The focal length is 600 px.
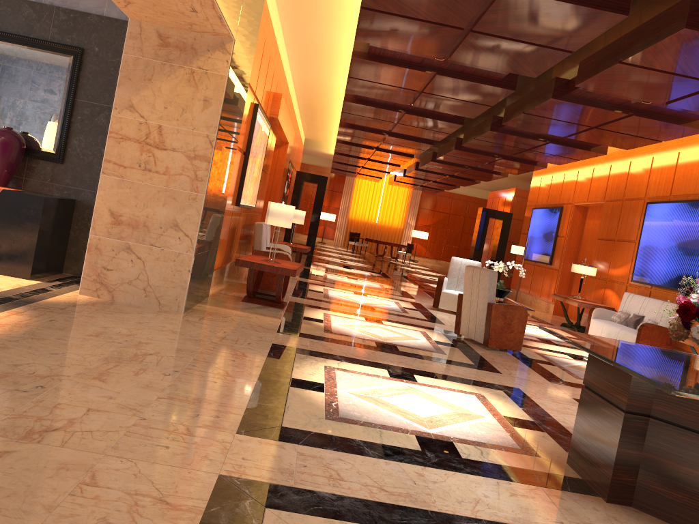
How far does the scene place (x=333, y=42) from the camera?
33.9ft

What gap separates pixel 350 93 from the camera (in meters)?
9.84

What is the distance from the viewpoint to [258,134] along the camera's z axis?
8964mm

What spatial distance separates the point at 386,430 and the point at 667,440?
4.98 ft

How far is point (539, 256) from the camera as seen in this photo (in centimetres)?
1547

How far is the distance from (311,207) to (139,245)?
79.9 feet

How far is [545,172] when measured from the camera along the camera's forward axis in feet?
53.8

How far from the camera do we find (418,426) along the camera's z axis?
3848 mm

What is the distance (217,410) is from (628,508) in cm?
227

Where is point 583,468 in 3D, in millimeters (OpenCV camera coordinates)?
(1348, 1326, 3478)

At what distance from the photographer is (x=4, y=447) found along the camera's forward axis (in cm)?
251

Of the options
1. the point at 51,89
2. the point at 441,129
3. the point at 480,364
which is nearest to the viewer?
the point at 480,364

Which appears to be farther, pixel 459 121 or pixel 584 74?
pixel 459 121

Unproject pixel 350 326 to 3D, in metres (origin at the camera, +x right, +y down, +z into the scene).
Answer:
(0.01, 1.05, 7.13)

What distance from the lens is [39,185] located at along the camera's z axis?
6.90 metres

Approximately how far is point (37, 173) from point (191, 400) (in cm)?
460

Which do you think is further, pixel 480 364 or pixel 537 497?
pixel 480 364

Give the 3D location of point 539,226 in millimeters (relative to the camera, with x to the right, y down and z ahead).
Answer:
(4993, -306, 15887)

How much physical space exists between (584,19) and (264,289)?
5.29m

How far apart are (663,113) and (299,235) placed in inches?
923

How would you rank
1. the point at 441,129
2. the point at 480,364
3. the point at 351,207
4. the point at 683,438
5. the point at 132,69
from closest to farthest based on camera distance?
the point at 683,438 → the point at 132,69 → the point at 480,364 → the point at 441,129 → the point at 351,207

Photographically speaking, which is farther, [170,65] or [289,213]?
[289,213]

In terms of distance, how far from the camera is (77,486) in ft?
7.57
